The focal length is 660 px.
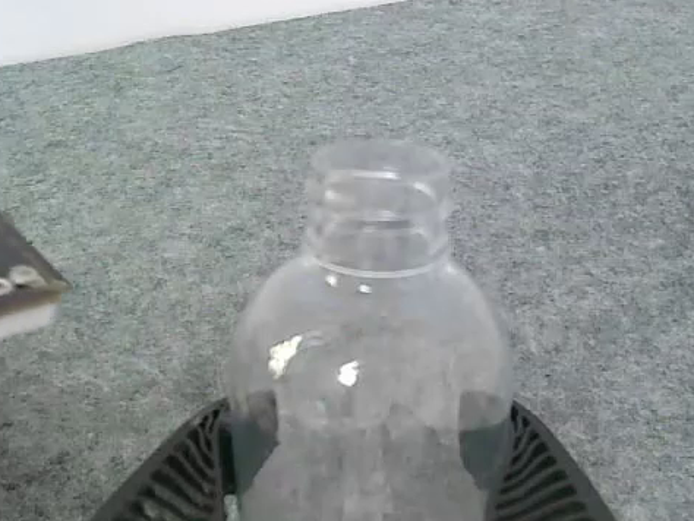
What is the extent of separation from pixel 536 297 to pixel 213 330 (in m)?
0.149

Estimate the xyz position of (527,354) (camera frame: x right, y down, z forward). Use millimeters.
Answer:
(79, 41, 283)

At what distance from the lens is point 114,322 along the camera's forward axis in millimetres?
295

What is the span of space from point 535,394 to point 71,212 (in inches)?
9.55

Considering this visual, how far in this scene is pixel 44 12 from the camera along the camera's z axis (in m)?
0.434

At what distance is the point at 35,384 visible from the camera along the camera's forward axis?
0.900ft

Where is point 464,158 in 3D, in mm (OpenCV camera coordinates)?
(68, -59, 377)

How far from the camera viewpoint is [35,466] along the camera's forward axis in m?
0.250

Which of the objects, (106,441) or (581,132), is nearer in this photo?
(106,441)

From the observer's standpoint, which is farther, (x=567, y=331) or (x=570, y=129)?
(x=570, y=129)

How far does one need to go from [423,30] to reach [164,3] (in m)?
0.179

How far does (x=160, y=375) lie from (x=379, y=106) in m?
0.220

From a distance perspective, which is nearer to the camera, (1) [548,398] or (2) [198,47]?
(1) [548,398]

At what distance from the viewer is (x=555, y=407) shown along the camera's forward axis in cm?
26.5

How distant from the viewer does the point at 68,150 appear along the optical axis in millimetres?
379

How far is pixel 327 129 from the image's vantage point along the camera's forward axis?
0.394 m

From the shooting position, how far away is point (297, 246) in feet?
1.066
